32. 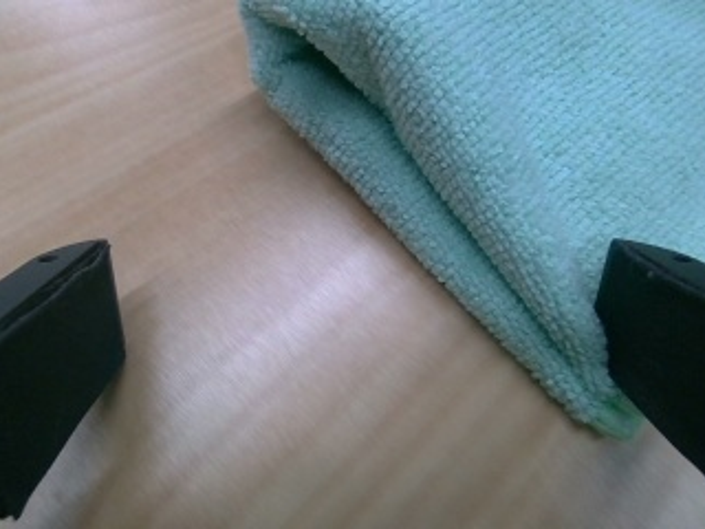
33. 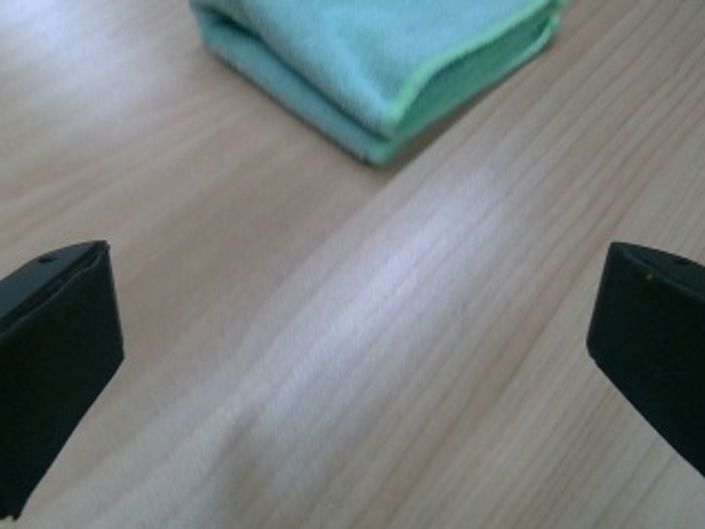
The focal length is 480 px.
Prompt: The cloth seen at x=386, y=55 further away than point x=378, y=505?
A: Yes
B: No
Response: A: Yes

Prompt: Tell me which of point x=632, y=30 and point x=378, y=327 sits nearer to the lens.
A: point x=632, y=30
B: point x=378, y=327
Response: B: point x=378, y=327

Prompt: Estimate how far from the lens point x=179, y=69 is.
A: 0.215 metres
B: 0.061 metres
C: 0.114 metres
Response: A: 0.215 metres

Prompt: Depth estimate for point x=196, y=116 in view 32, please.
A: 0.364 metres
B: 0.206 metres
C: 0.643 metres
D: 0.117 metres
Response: D: 0.117 metres

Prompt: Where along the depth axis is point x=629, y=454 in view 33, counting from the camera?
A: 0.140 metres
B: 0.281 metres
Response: A: 0.140 metres

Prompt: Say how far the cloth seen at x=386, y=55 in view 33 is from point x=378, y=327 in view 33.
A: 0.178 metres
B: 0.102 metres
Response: B: 0.102 metres

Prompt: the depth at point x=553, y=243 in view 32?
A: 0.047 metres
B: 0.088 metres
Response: B: 0.088 metres

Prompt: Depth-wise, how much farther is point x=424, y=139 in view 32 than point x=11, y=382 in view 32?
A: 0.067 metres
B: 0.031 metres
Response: B: 0.031 metres

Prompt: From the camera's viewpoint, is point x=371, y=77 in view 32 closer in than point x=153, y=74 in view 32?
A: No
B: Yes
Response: B: Yes

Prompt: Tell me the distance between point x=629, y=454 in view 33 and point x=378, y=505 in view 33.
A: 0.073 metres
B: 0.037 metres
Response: A: 0.073 metres

